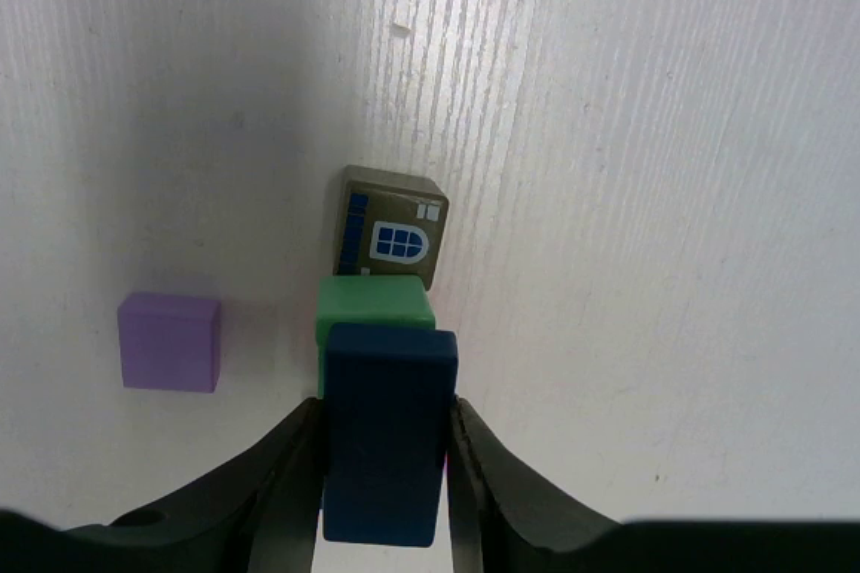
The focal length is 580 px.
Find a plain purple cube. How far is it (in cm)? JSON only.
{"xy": [168, 334], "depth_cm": 18.8}
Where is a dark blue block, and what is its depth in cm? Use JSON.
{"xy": [389, 376], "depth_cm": 13.4}
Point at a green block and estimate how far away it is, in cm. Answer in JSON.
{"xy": [349, 299], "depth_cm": 15.5}
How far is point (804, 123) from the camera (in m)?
0.194
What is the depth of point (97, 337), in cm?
19.9
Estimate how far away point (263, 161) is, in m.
0.180
